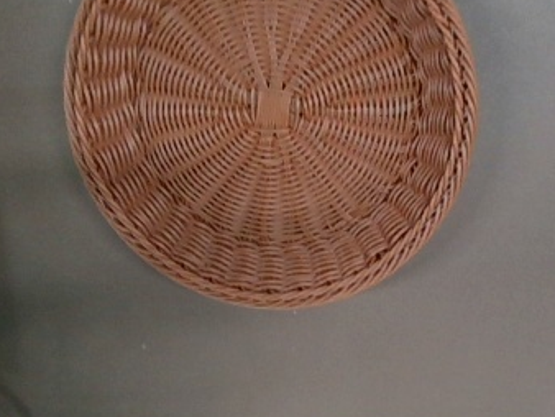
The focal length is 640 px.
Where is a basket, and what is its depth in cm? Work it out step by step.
Position in the image: (273, 69)
Edge pixels: (66, 96), (475, 96)
Span in the image = 475 - 66 = 409 px
Actual span ≈ 28.6 cm
Depth = focal length × actual span / span in the image = 640 × 28.6 / 409 = 44.8 cm
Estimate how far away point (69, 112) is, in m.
0.451
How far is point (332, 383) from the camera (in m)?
0.576
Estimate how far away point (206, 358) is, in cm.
57.1
